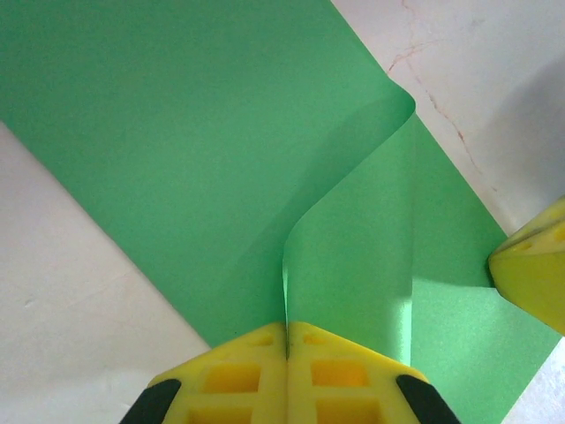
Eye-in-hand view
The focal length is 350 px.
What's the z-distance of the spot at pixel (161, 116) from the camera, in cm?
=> About 9.7 centimetres.
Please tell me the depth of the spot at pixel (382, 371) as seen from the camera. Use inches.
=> Approximately 2.6 inches.
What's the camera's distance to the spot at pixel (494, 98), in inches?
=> 5.1 inches from the camera.
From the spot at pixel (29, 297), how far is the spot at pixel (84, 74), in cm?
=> That's roughly 5.9 centimetres.
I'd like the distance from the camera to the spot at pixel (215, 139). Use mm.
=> Looks like 101 millimetres.
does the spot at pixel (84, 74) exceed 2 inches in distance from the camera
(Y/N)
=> Y
